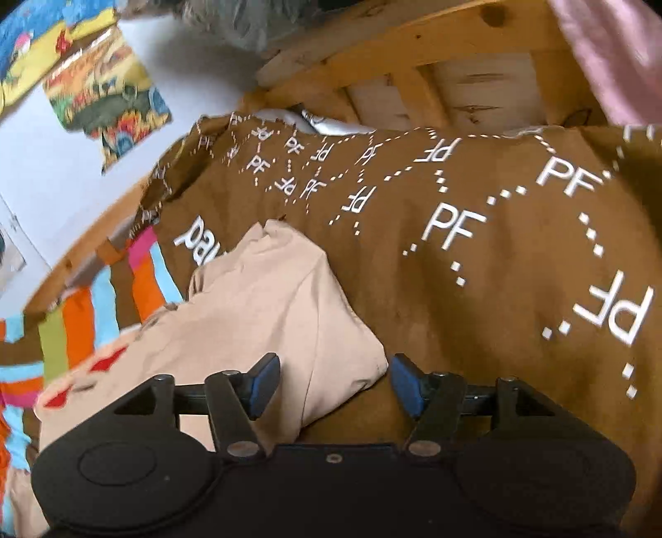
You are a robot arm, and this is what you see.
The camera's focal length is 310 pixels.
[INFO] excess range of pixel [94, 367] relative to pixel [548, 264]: 12.0 in
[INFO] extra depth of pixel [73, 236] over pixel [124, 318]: 4.9 in
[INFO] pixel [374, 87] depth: 15.2 in
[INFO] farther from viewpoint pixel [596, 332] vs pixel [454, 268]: pixel [454, 268]
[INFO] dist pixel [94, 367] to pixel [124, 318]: 4.5 in
